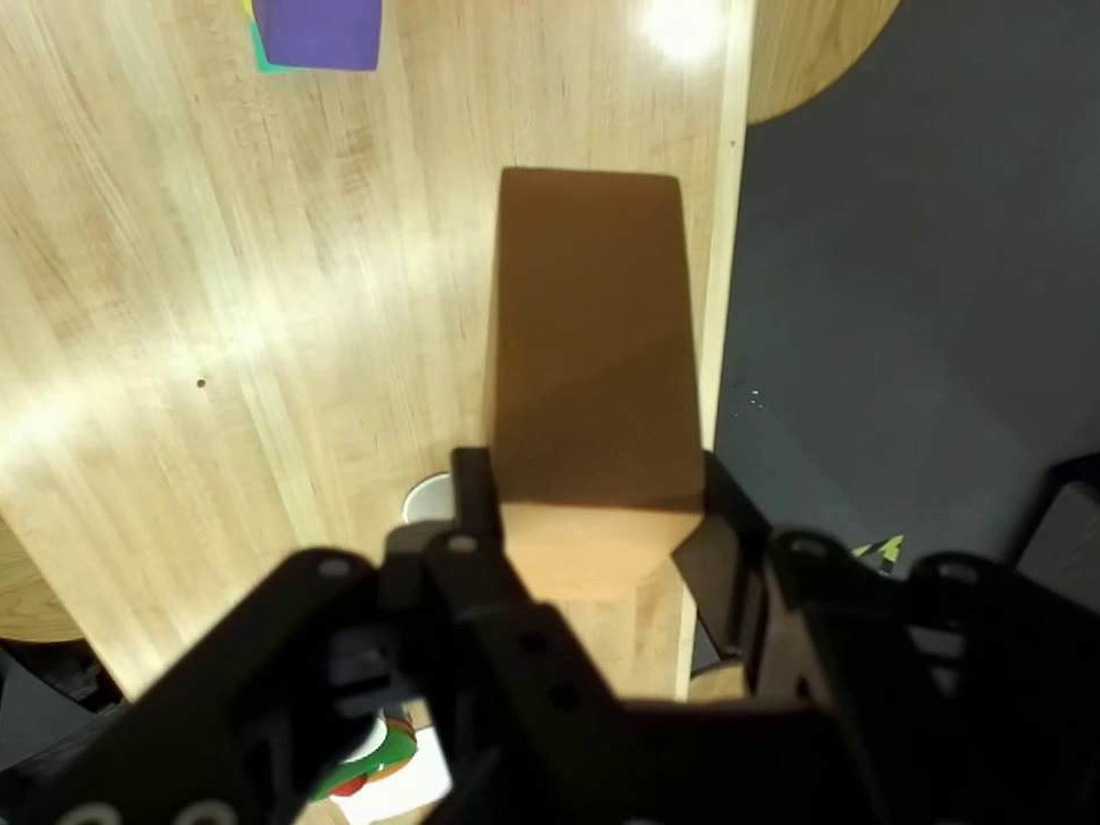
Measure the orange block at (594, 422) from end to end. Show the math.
Physical size: about 9.4 cm
Endpoints: (580, 171), (605, 601)
Size in pixels = sqrt((605 - 580)^2 + (601 - 171)^2) = 431 px
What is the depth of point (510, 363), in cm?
16.2
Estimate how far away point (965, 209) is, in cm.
183.8
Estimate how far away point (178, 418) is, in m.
0.622
